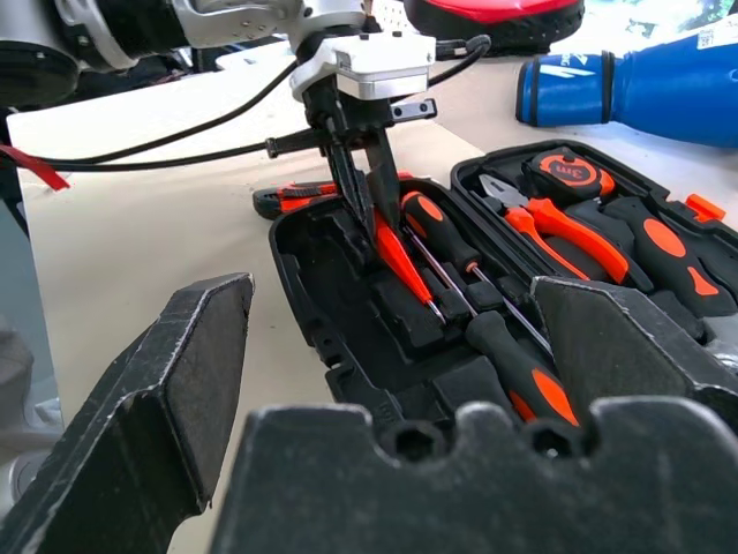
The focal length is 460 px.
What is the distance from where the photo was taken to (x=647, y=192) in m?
0.322

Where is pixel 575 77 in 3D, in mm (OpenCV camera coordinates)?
(193, -180, 408)

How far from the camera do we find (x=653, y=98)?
386 mm

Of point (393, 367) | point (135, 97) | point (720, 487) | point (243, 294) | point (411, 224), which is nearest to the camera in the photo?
point (720, 487)

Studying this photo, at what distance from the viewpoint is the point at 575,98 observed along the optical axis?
41.0cm

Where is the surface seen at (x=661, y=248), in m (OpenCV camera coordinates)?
(0.180, -0.016, 0.271)

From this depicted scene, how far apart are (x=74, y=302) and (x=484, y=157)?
31.3 cm

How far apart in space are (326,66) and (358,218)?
0.317 ft

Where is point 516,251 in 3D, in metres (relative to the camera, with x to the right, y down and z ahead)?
(0.094, -0.015, 0.280)

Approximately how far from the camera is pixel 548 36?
541 millimetres

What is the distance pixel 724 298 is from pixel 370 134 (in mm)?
215

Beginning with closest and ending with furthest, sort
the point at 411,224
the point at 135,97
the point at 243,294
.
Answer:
the point at 243,294
the point at 411,224
the point at 135,97

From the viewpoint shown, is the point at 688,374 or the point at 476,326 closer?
the point at 688,374

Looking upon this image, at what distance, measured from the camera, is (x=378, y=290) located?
26.8cm

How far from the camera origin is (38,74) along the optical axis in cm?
24.3

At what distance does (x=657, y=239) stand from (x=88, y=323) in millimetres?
355

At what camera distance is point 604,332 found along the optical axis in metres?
0.074

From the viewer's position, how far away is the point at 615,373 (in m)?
0.071

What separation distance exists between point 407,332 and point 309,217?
118 mm

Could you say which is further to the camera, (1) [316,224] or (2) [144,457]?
(1) [316,224]

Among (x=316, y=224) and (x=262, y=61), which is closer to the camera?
(x=316, y=224)

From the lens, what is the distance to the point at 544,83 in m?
0.417

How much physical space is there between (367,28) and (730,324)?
0.250 metres
